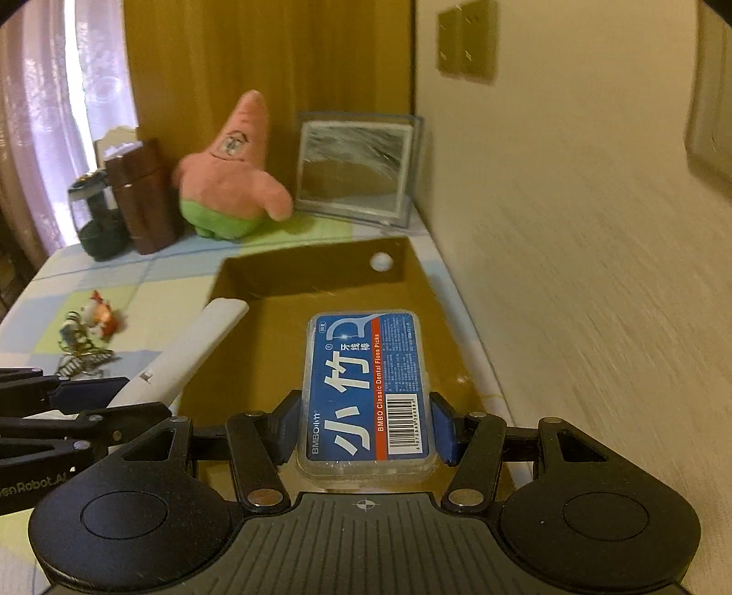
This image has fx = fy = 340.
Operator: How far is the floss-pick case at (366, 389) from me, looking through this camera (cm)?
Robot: about 12.8 cm
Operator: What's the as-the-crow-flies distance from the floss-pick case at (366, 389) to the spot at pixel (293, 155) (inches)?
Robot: about 21.1 in
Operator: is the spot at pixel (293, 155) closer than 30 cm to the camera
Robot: no
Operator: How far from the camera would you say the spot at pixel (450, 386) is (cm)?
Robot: about 27.6 cm
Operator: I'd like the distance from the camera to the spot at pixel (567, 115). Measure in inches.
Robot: about 6.2 in
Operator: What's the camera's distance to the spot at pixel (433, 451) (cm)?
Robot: about 11.2 cm
